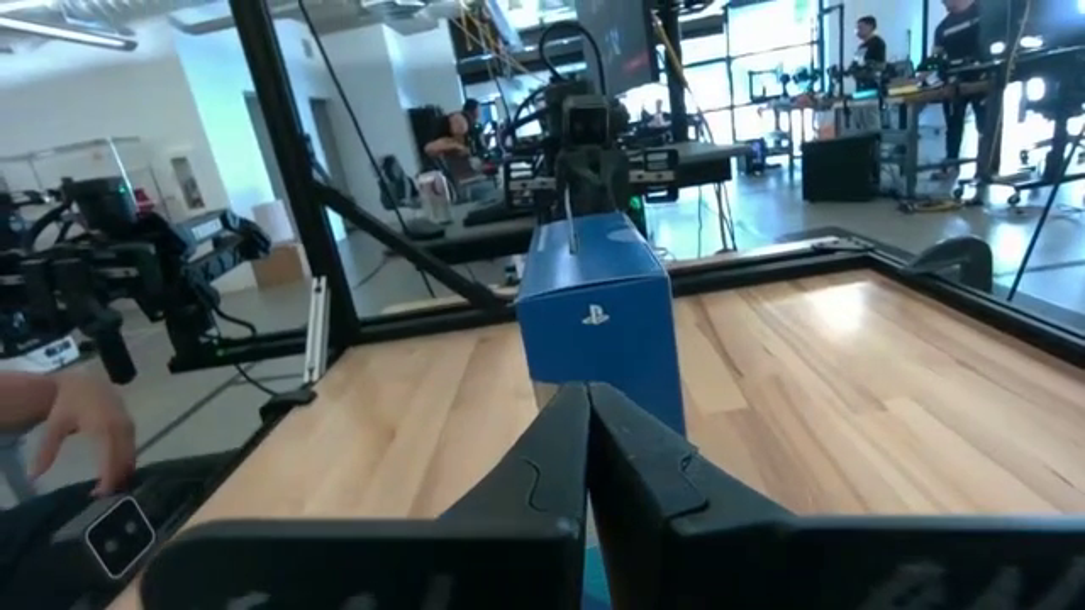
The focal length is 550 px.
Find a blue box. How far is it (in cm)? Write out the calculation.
Pixel: (594, 304)
Edge pixels: (523, 337), (671, 321)
Span in the image = √((671 − 523)² + (337 − 321)²) = 149 px
Physical span ≈ 6.3 cm
Distance from the camera = focal length × physical span / span in the image = 550 × 6.3 / 149 = 23.3 cm
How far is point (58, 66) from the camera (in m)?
4.132
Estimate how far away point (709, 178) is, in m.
1.103
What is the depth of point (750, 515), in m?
0.058
